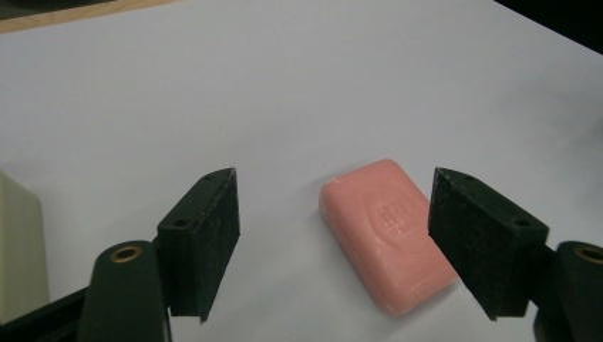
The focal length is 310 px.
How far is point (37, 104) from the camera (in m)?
0.225
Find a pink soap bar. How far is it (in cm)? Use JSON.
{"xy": [373, 203], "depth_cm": 16.7}
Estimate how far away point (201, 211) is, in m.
0.074
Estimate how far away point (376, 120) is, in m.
0.247
